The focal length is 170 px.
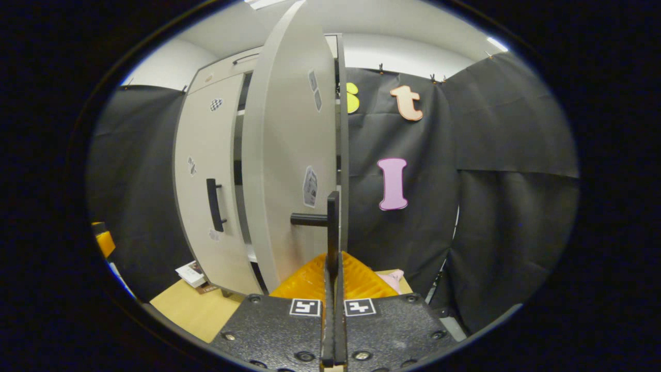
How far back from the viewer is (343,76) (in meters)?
0.28

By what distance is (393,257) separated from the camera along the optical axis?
2.935 ft

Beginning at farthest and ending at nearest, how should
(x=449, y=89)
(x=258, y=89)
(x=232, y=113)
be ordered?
(x=449, y=89)
(x=232, y=113)
(x=258, y=89)

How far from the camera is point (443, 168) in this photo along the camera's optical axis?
2.672 feet

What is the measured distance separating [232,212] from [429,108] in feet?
3.77

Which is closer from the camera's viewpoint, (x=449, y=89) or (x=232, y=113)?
(x=232, y=113)

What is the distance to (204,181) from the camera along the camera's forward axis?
1.111ft

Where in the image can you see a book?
(191, 273)

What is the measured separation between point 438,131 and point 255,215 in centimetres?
107.6

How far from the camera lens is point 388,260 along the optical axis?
898mm

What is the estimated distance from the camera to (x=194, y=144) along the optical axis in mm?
323

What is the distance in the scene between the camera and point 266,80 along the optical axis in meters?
0.08

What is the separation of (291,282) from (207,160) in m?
0.41

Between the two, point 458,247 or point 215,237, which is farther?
point 458,247

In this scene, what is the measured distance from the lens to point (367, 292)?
0.07 m

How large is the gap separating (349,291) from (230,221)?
38.5 cm

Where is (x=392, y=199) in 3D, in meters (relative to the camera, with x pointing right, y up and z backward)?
(0.323, -0.058, -0.839)

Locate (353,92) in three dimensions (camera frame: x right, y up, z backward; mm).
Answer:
(128, 642, -804)
